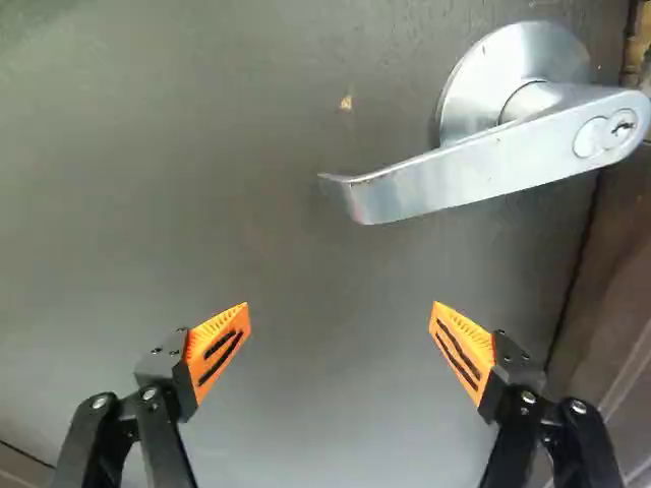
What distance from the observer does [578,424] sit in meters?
0.09

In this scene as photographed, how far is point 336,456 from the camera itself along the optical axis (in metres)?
0.34

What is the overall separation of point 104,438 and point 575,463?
17.7 cm

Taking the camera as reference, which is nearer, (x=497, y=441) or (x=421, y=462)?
(x=497, y=441)

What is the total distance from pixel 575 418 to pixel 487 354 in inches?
1.50

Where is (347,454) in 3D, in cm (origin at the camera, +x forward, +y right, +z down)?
(33.3, 1.7, 28.0)

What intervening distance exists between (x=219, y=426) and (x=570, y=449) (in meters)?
0.35

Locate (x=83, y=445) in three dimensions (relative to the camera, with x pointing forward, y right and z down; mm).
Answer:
(82, -90, 69)

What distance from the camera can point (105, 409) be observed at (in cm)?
9.6

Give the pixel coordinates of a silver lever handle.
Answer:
(478, 168)

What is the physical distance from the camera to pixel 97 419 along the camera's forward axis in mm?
91

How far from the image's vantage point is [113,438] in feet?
0.32

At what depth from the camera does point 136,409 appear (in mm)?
97

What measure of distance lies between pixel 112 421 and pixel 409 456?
1.227 feet

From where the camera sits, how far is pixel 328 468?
13.81 inches

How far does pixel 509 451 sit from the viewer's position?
3.27 inches
